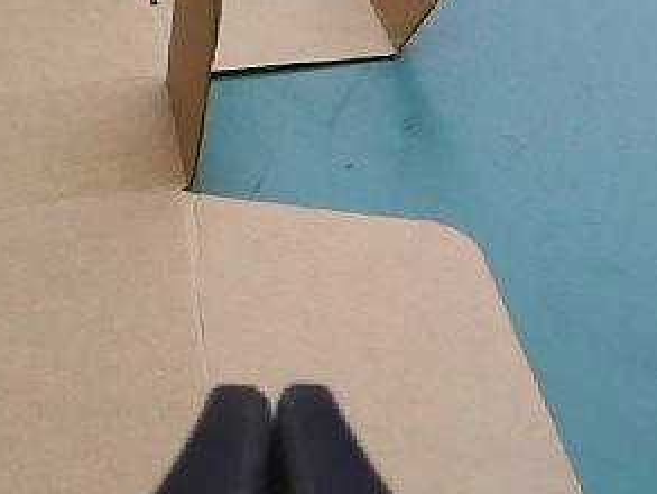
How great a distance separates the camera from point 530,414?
1.123 feet

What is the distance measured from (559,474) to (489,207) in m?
0.118

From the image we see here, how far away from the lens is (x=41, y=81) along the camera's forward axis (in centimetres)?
46.3

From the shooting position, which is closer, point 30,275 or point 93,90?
point 30,275

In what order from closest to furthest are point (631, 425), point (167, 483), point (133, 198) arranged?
point (167, 483)
point (631, 425)
point (133, 198)

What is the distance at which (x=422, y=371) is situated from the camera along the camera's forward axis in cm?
35.2

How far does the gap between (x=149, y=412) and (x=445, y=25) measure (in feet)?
0.837

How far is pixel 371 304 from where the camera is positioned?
1.225ft

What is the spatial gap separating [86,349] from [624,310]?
17.6cm

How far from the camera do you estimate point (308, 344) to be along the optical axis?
14.12 inches

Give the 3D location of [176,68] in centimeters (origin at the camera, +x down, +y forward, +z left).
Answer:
(-7.2, 44.1, 6.2)

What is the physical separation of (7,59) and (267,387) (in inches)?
8.59

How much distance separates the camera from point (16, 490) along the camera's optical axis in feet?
1.025

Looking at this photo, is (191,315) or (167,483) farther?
(191,315)

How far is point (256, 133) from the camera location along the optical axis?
0.444 metres

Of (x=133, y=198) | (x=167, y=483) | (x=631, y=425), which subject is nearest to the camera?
(x=167, y=483)

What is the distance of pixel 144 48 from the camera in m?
0.485

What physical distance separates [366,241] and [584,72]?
0.488 feet

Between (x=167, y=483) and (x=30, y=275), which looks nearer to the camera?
(x=167, y=483)

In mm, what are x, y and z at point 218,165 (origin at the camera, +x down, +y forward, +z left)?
(-32, 428, 43)

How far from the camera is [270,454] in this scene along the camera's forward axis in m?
0.102

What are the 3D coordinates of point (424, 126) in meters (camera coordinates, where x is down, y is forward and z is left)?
(-0.049, 0.449, -0.039)

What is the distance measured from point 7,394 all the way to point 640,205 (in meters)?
0.235
